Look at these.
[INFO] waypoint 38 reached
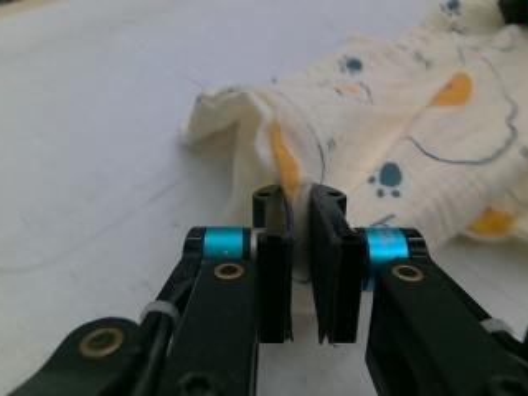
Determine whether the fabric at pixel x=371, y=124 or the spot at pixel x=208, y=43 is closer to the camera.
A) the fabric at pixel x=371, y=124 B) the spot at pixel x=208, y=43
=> A
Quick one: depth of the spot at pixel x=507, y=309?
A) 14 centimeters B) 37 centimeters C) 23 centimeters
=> A
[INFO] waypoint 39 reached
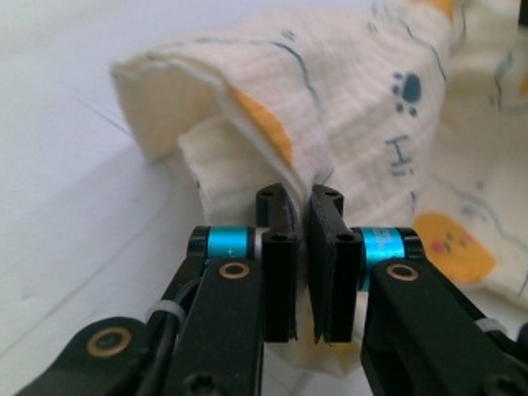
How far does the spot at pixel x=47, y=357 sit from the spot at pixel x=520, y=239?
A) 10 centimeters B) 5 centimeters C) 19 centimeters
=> C
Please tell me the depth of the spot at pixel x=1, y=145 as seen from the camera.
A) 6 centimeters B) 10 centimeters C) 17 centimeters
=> C
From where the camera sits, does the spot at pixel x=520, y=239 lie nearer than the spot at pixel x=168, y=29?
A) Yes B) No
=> A
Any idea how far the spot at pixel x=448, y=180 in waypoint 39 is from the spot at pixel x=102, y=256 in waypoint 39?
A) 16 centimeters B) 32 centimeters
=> A
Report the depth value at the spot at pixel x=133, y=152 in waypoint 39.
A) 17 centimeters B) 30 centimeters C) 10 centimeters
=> A
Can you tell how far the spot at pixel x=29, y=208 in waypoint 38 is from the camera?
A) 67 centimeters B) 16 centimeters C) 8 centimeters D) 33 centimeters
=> B
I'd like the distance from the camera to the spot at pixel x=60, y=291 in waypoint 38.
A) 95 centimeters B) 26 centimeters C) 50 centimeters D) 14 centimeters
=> D
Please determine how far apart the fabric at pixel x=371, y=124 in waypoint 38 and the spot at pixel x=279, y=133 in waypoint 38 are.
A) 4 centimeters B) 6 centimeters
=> B
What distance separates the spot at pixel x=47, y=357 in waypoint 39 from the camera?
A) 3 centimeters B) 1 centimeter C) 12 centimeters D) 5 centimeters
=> C
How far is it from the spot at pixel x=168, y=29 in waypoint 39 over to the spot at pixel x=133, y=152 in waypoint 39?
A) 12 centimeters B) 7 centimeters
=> A
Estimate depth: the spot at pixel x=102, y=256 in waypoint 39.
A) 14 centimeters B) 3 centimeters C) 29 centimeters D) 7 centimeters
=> A
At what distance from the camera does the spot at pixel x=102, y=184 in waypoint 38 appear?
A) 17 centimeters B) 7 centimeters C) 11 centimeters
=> A
